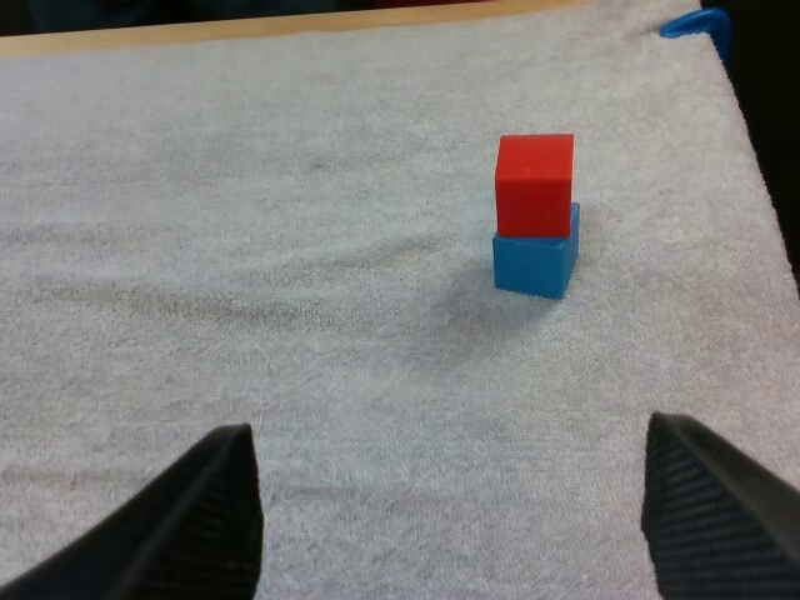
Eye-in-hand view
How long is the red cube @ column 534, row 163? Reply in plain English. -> Maybe 2.1 in.
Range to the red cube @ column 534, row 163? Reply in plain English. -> 15.7 in, roughly.
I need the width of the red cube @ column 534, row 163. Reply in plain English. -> My estimate is 1.5 in.
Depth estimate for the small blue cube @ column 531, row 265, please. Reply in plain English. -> Somewhere near 16.7 in.
